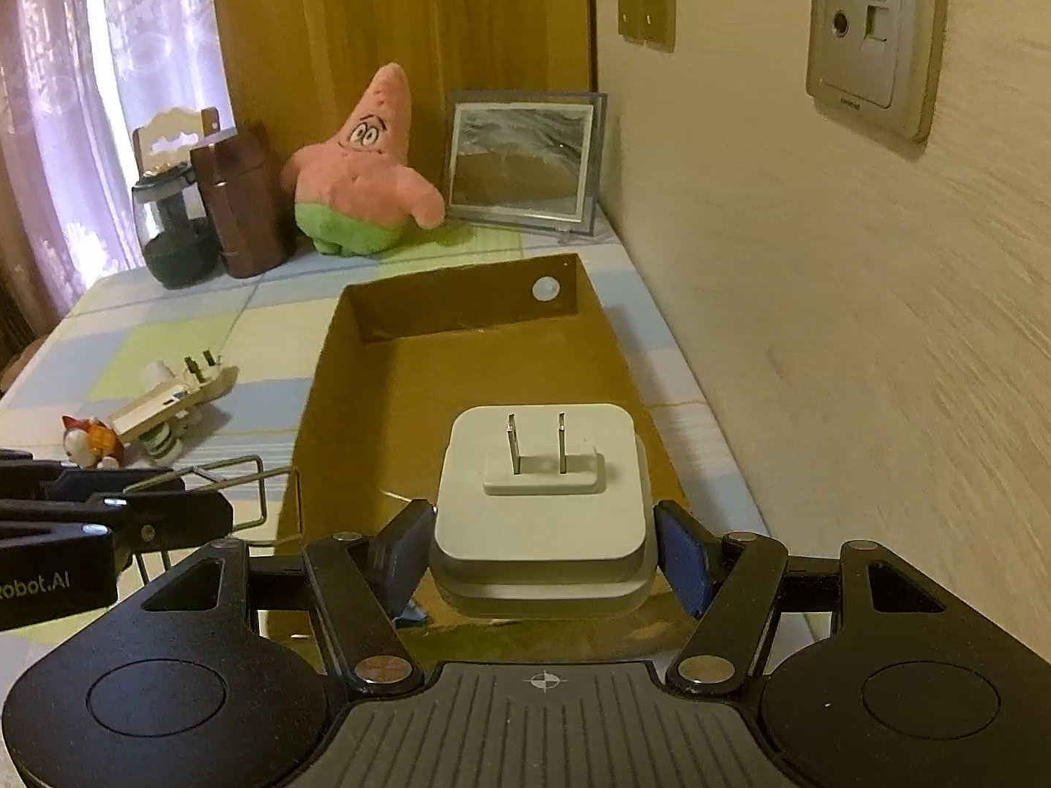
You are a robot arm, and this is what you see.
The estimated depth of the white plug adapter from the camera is 12.8 cm.
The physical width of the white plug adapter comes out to 5.1 cm.
